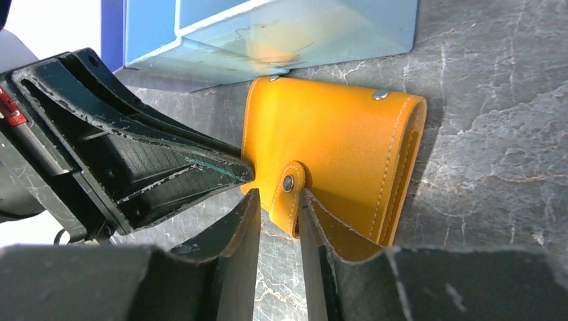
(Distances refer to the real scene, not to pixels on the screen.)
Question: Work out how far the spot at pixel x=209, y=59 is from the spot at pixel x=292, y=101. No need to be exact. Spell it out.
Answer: forty-eight millimetres

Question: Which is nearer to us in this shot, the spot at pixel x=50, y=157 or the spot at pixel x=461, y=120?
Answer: the spot at pixel x=461, y=120

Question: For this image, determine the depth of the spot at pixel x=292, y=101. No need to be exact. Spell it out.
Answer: one hundred fifty-one millimetres

